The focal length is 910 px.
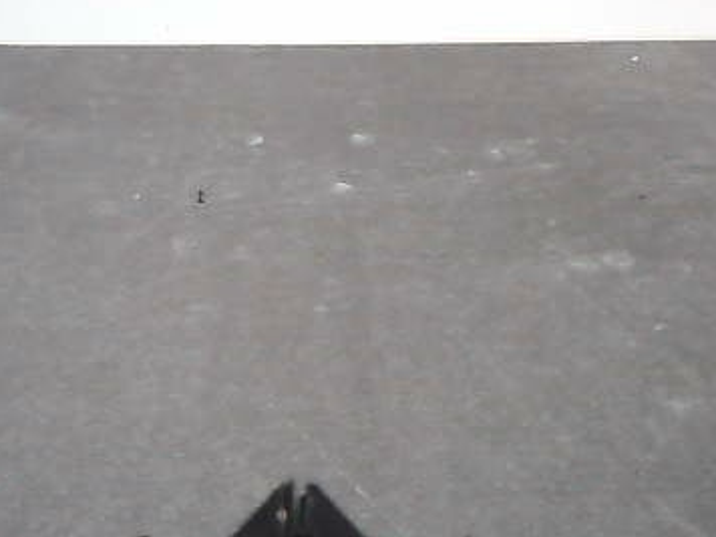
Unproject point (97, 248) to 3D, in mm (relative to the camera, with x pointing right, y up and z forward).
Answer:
(-123, 10, 426)

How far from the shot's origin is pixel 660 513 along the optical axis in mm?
291

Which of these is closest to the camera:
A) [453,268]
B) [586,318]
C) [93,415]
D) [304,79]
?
[93,415]

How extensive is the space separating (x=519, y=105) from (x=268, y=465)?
0.381 metres

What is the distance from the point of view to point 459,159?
1.750 ft

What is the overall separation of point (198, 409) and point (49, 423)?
0.052 metres

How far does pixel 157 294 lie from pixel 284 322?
2.34 inches

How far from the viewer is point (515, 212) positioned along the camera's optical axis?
47.5 centimetres

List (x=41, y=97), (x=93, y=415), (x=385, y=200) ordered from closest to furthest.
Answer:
(x=93, y=415) → (x=385, y=200) → (x=41, y=97)

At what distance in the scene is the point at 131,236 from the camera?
1.435 ft

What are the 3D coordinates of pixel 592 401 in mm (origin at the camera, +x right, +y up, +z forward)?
(86, -49, 340)

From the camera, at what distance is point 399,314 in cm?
38.7

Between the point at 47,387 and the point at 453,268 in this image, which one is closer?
the point at 47,387

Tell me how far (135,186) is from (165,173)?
0.021m

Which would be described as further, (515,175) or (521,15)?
(521,15)

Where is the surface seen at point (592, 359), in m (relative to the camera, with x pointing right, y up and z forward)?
(0.092, -0.036, 0.364)

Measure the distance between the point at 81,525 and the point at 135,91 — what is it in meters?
0.403

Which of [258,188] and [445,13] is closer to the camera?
[258,188]

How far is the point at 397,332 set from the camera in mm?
374

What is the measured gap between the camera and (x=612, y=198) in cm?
49.3

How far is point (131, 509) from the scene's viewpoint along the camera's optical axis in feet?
0.914

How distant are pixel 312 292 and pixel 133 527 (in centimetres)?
15.3

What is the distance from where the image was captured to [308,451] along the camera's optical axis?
30.7cm
